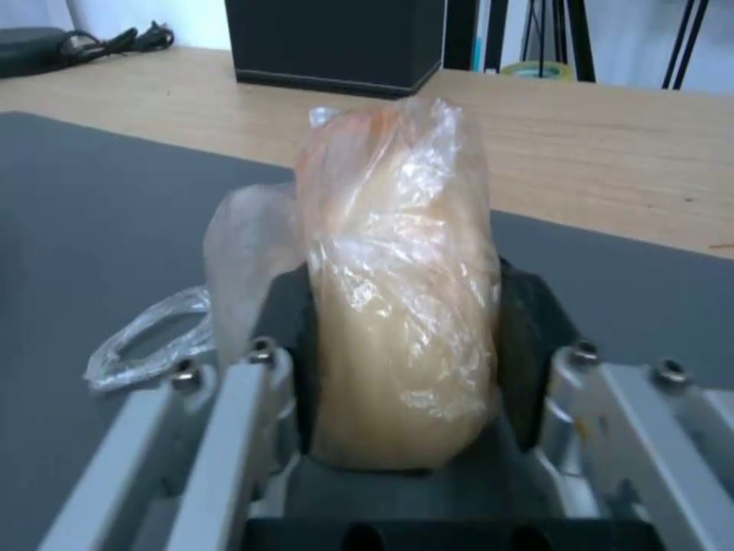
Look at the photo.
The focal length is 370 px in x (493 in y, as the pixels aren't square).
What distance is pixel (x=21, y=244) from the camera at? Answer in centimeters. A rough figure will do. Approx. 19cm.
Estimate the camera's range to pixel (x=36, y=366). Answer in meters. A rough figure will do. Approx. 0.14m.
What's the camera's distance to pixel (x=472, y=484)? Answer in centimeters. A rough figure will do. Approx. 10cm.
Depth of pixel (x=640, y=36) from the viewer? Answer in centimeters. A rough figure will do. Approx. 201cm.
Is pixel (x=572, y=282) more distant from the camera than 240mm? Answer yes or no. No.
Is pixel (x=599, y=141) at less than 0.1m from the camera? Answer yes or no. No.
